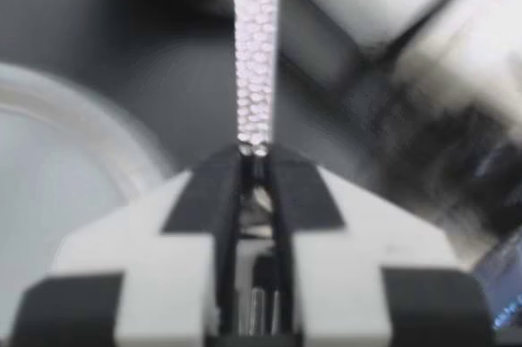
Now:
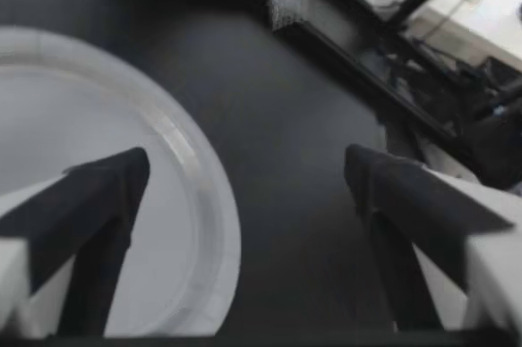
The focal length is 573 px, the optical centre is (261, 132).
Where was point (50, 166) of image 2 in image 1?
[14, 216]
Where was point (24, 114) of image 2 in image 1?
out of view
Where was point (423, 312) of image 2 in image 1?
on the gripper
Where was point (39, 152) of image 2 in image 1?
[2, 200]
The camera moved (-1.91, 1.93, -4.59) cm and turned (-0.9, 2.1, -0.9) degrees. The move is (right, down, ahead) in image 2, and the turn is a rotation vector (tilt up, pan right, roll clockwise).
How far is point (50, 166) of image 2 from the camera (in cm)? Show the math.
Same point in image 1: (14, 216)
Lens distortion: small
Without the rotation = (14, 216) rotated by (0.9, -2.1, 0.9) degrees = (-12, 204)
Disparity in x = -12 - 50 = -62 px
Pixels from centre = -12 - 261 = -273 px
Depth = (focal length * move right - pixels from centre * move ahead) / disparity = (573 * (-1.91) - (-273) * (-4.59)) / (-62) = (-1094.43 - 1253.07) / (-62) = -2347.5 / (-62) = 37.9 cm
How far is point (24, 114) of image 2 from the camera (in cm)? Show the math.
Same point in image 1: out of view, so can't triangulate
Estimated depth: about 38.8 cm
